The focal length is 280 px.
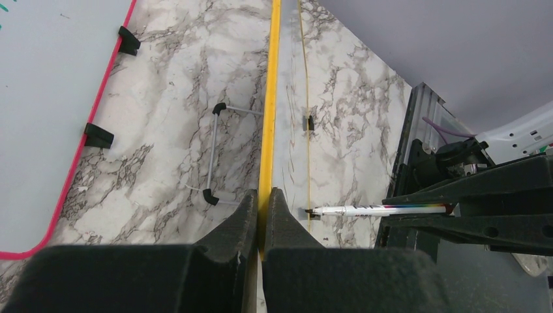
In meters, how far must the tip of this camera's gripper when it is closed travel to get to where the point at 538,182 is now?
0.184

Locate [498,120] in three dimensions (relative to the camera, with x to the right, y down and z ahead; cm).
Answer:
(59.6, -10.6, 75.9)

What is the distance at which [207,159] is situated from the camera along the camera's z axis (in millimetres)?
392

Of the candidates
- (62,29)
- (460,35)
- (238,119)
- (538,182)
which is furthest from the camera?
(460,35)

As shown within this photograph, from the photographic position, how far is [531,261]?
69.2 centimetres

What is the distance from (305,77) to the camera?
1.787 ft

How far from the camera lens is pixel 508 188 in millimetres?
200

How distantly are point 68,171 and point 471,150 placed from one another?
57.8 centimetres

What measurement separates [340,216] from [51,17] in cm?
44.6

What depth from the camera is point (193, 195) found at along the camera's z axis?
36.4 centimetres

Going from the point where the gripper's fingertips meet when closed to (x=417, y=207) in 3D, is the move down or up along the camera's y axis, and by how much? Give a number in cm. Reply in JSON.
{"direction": "down", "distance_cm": 2.3}

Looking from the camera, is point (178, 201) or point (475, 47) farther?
point (475, 47)

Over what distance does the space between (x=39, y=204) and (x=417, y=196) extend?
1.115ft

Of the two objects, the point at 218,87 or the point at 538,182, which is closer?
the point at 538,182

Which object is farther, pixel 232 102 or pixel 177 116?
pixel 232 102

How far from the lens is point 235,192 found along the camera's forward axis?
1.292 ft

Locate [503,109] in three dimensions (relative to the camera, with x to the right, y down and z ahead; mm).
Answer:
(585, -131, 730)

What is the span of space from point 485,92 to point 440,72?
124 mm

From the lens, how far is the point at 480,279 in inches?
22.83

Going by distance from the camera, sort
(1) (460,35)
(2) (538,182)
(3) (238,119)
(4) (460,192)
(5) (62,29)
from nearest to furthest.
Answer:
(2) (538,182), (4) (460,192), (5) (62,29), (3) (238,119), (1) (460,35)

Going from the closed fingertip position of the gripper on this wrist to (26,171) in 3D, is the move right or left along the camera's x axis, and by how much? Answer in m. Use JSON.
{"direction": "left", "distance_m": 0.216}

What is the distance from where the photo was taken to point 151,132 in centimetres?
36.7

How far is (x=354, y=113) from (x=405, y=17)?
29.3 cm

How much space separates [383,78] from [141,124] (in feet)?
1.864

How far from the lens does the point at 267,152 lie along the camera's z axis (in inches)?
3.96

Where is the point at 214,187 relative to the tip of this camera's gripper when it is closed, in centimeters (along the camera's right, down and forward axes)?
(-8.0, 1.9, 23.3)

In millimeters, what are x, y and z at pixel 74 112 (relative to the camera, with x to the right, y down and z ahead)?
(-215, -50, 293)
